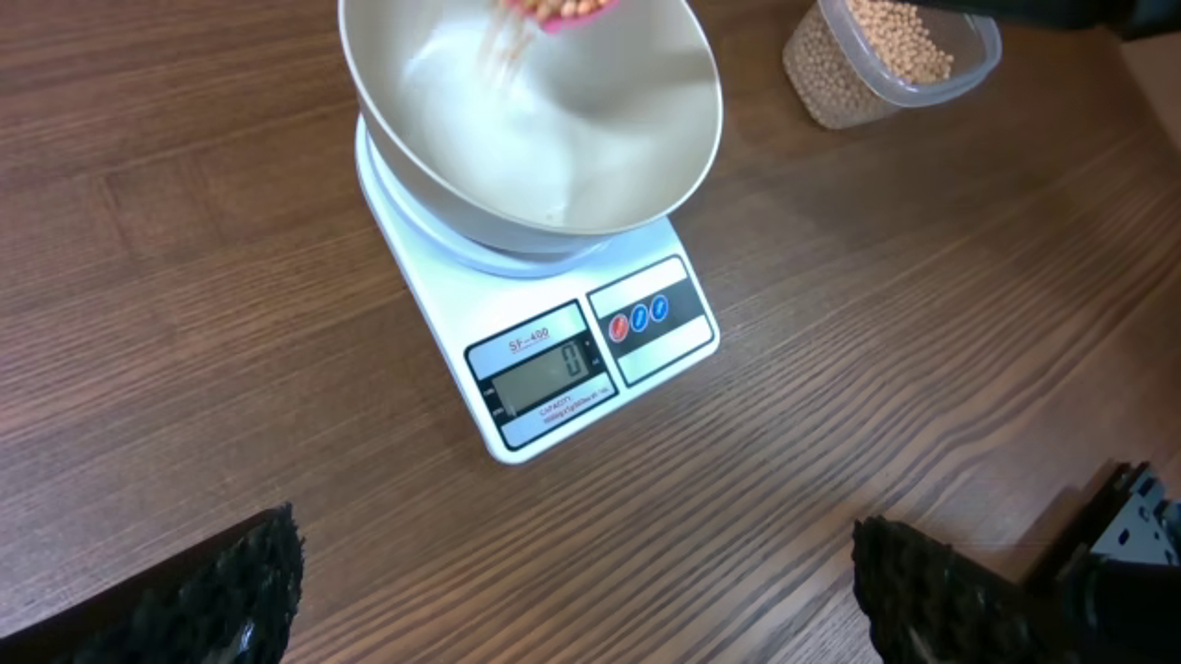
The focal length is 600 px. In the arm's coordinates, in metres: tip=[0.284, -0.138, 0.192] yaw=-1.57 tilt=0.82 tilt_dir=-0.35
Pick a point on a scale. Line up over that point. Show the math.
Scale: at (554, 367)
Going straight down, the gripper lands at: (436, 525)
Gap right in the picture ≈ 0.049 m
Gap up in the picture ≈ 0.077 m
Picture right, in the arm's axes = (cos(yaw), sin(yaw)) = (cos(-1.57), sin(-1.57)) = (0.001, -1.000)
Picture up, in the arm's axes = (-sin(yaw), cos(yaw)) = (1.000, 0.001)
Move = gap right * picture right + gap up * picture up = 0.049 * (0.001, -1.000) + 0.077 * (1.000, 0.001) = (0.077, -0.049) m
Target = tip + move = (0.284, -0.138) + (0.077, -0.049) = (0.361, -0.187) m
Distance to move = sqrt(0.077^2 + (-0.049)^2) = 0.091 m
Lined up to begin with (within 0.02 m)? 0.091 >= 0.02, so no
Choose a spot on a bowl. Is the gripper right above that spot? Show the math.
Bowl: at (536, 130)
Going straight down, the gripper lands at: (436, 525)
Gap right in the picture ≈ 0.027 m
Gap up in the picture ≈ 0.194 m
Picture right, in the arm's axes = (cos(yaw), sin(yaw)) = (cos(-1.57), sin(-1.57)) = (0.001, -1.000)
Picture up, in the arm's axes = (-sin(yaw), cos(yaw)) = (1.000, 0.001)
Move = gap right * picture right + gap up * picture up = 0.027 * (0.001, -1.000) + 0.194 * (1.000, 0.001) = (0.194, -0.027) m
Target = tip + move = (0.284, -0.138) + (0.194, -0.027) = (0.478, -0.165) m
Distance to move = sqrt(0.194^2 + (-0.027)^2) = 0.196 m
Lined up (within 0.02 m)? 0.196 >= 0.02, so no
